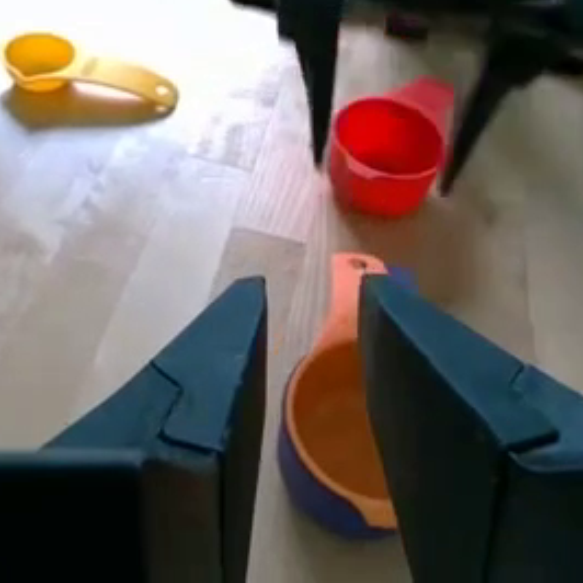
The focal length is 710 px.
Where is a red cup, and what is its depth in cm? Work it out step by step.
Pixel: (391, 126)
Edge pixels: (377, 215), (397, 90)
Size in pixels = sqrt((397 - 377)^2 + (215 - 90)^2) = 127 px
True size: about 8.7 cm
Depth = focal length * true size / size in pixels = 710 * 8.7 / 127 = 48.6 cm
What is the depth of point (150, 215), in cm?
44.8
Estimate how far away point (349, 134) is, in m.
0.473
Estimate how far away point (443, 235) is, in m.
0.465
